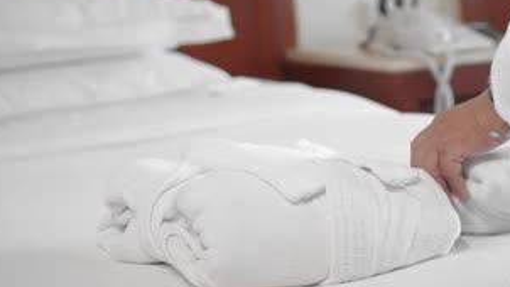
Q: Whats the length of the white towel near (274, 215)
A: 1.4 ft
Q: Estimate depth: the nightstand.
A: 11.2 ft
Q: How far is the nightstand near (385, 75) away from the white towel near (274, 215)?
A: 5.0 ft
